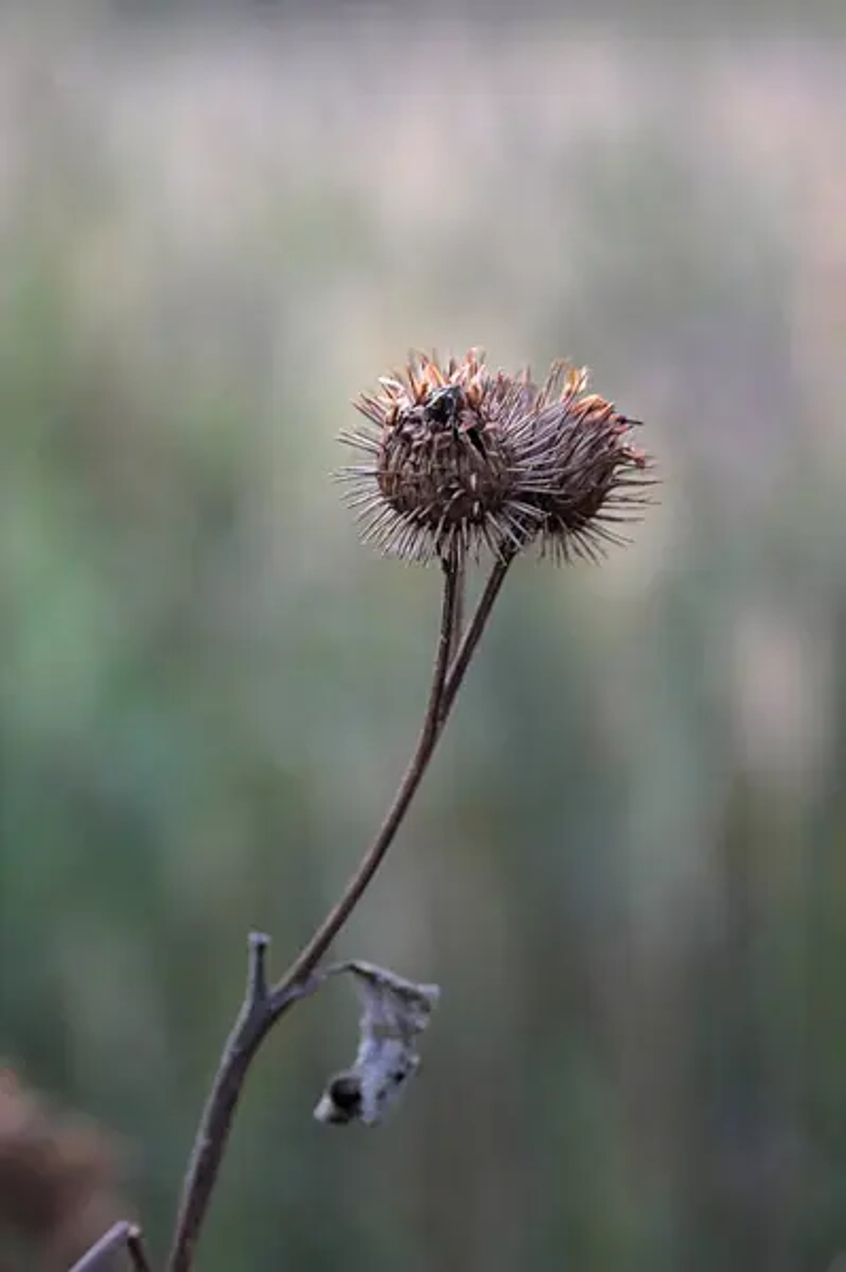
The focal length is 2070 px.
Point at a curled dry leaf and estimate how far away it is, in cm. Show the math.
Position in the image: (378, 1046)
Endpoints: (348, 1124), (403, 978)
Span in pixels = √((403 - 348)² + (1124 - 978)²) = 156 px
Physical span ≈ 2.3 cm
Depth = focal length × physical span / span in pixels = 2070 × 2.3 / 156 = 30.5 cm
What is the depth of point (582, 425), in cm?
27.7
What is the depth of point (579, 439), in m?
0.277
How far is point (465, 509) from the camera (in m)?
0.273
